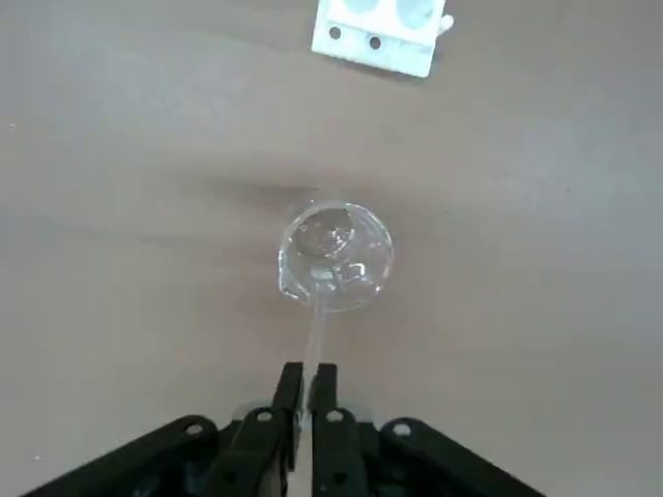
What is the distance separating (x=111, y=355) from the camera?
14.63 inches

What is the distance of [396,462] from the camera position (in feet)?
0.322

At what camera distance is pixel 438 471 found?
0.287 feet

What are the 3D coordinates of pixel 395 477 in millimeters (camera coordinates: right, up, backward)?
(15, -56, -100)

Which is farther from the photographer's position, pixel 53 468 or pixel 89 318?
pixel 53 468

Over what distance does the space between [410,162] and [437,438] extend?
0.975 ft

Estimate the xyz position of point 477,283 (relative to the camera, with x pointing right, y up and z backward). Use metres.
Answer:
(0.146, -0.029, -0.407)

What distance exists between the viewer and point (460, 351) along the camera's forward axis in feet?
1.400

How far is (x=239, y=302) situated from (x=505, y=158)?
0.283 metres

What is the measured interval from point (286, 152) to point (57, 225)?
0.201m

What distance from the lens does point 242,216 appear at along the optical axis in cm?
35.5

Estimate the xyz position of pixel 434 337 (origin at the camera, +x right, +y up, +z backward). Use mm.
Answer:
(105, -86, -417)

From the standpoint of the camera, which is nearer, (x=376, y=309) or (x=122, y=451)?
(x=122, y=451)

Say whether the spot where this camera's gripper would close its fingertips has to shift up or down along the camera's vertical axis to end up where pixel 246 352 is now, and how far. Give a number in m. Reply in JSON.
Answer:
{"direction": "down", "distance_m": 0.045}

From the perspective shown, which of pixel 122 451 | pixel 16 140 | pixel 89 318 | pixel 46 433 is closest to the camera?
pixel 122 451

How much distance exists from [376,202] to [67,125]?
0.261 metres

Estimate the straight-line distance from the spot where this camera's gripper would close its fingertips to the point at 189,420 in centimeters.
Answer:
5.9

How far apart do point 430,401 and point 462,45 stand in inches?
13.95

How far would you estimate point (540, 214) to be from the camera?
1.301 ft

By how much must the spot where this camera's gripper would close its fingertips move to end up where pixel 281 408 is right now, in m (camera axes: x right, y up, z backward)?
(-0.007, 0.006, 0.039)

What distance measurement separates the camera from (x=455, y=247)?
0.393m

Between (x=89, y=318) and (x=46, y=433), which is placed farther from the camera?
(x=46, y=433)

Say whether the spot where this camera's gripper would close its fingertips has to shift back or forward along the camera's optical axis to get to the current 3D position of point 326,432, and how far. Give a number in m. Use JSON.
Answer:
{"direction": "back", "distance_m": 0.054}

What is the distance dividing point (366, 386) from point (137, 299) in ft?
0.790

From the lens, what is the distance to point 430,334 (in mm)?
416

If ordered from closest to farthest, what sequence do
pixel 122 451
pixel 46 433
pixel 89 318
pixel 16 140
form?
1. pixel 122 451
2. pixel 16 140
3. pixel 89 318
4. pixel 46 433

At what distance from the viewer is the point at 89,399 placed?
380 millimetres
